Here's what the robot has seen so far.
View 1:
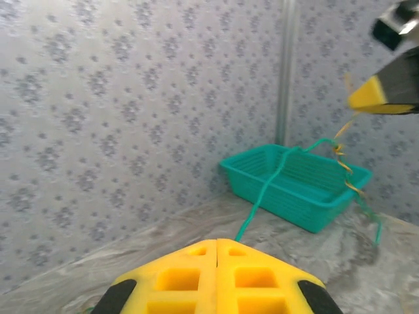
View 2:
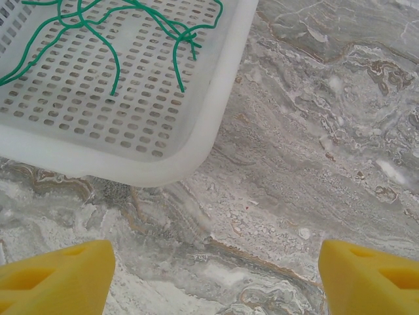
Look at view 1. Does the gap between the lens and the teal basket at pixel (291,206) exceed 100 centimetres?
no
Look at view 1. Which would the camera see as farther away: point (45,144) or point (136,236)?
The more distant is point (136,236).
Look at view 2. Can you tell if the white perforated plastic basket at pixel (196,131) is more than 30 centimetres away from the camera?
no
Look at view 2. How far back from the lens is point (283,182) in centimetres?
Estimated at 24.8 centimetres.
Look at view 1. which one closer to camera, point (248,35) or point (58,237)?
Point (58,237), it seems.
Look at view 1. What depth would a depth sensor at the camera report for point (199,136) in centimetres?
I'd say 71.0 centimetres.
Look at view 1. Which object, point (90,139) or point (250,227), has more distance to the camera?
It's point (250,227).
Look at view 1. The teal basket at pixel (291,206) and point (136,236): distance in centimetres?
Roughly 38.1 centimetres in a straight line.
